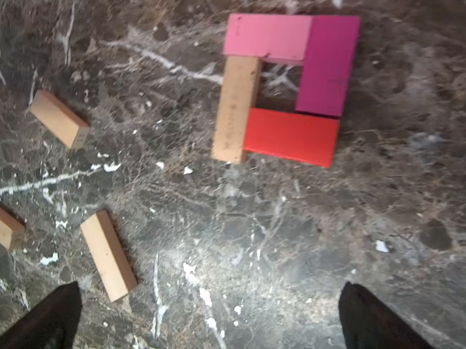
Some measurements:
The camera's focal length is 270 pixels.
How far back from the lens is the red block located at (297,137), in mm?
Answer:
About 186mm
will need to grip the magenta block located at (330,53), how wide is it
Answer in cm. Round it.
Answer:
About 3cm
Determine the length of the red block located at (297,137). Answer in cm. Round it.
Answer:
About 6cm
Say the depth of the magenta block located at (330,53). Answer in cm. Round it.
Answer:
About 18cm
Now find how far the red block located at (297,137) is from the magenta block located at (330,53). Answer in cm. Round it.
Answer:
About 6cm
